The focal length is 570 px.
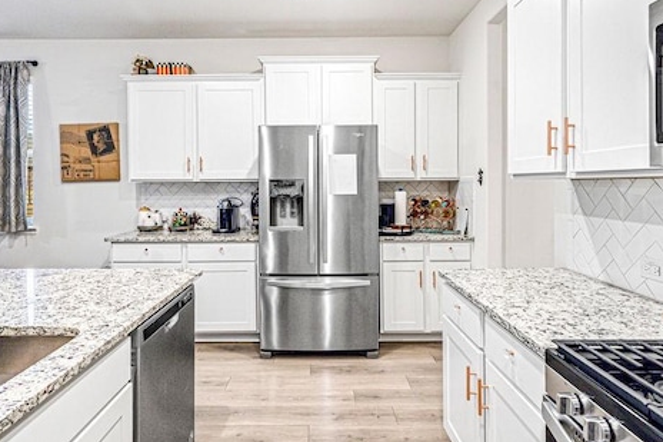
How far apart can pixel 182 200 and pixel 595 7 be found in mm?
4057

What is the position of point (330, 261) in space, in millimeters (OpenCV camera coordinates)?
(-6, 311, 4407)

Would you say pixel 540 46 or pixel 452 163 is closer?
pixel 540 46

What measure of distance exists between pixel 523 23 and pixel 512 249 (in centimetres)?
211

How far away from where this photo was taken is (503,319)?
1.82 m

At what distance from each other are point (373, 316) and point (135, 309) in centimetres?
277

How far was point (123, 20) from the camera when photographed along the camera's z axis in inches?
186

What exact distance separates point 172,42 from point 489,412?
444cm

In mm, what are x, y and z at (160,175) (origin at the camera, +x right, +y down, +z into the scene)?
(-1475, -393, 4926)

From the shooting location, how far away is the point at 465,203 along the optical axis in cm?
482

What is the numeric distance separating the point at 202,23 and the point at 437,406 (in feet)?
11.6

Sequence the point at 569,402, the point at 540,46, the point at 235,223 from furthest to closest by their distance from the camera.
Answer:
1. the point at 235,223
2. the point at 540,46
3. the point at 569,402

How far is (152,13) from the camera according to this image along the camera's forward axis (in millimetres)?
4546

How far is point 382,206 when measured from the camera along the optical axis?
511cm

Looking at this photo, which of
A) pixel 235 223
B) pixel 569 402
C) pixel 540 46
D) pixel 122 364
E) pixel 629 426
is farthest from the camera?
pixel 235 223

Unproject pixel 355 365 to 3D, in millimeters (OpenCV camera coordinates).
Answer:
(175, 1079, 4238)

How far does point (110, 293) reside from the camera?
7.03 ft

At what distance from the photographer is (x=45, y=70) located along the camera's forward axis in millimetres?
5235

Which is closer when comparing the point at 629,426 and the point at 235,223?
the point at 629,426

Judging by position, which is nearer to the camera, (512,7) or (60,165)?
(512,7)

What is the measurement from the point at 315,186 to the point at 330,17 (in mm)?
1414

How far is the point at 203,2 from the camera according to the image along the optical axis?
4.29 m

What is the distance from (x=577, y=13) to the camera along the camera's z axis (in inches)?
78.4
